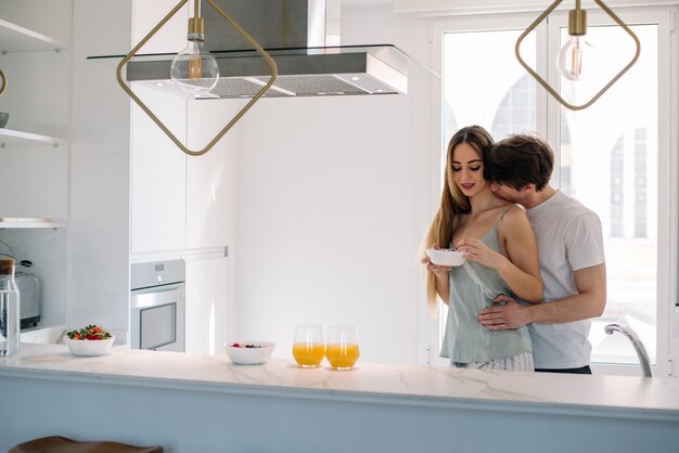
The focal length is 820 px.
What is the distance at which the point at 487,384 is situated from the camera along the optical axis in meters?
2.21

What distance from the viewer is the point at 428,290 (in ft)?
9.80

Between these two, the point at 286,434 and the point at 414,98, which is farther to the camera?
the point at 414,98

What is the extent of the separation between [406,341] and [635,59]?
10.6 feet

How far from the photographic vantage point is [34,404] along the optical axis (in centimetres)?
251

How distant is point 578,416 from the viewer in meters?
2.04

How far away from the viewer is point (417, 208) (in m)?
4.73

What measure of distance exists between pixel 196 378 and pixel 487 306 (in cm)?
101

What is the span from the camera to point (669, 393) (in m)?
2.12

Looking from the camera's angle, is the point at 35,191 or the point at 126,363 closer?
the point at 126,363

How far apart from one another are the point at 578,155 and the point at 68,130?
2730 millimetres

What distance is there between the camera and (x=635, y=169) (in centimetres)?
454

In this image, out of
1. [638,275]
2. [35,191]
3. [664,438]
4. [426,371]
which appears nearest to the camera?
[664,438]

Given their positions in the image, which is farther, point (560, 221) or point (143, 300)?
point (143, 300)

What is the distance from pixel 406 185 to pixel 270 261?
3.10ft

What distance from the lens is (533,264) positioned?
8.89ft

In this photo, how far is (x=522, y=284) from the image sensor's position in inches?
105

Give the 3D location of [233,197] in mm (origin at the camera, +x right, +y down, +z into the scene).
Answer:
(-626, -170, 4867)

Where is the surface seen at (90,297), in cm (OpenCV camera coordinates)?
(-110, 31, 362)

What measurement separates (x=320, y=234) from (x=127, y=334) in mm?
1570

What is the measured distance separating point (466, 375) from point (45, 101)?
2.35m

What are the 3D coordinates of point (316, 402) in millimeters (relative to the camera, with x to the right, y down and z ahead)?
(-63, 479, 2232)

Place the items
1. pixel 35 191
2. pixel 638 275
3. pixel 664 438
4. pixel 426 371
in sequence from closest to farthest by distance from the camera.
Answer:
1. pixel 664 438
2. pixel 426 371
3. pixel 35 191
4. pixel 638 275
